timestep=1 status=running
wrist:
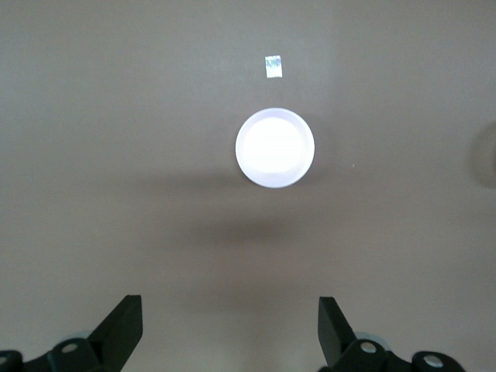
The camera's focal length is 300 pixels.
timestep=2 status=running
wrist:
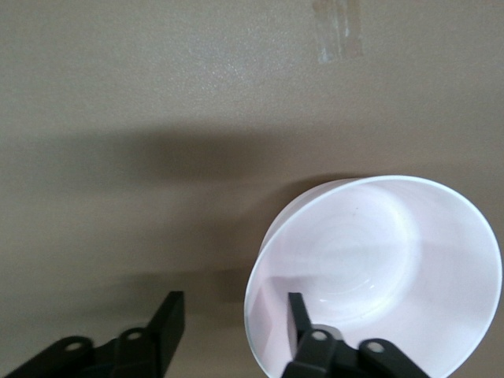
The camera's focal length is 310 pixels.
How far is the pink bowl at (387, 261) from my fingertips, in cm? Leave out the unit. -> 8.9
